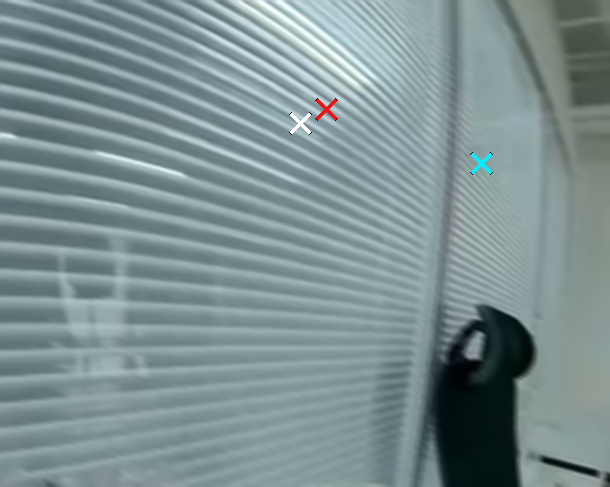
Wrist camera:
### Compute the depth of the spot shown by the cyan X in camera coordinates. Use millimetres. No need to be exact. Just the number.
979

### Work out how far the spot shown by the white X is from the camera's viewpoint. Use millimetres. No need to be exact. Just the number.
516

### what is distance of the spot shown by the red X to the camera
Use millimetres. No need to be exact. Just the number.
554

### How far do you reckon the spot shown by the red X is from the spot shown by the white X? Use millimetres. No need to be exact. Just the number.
63

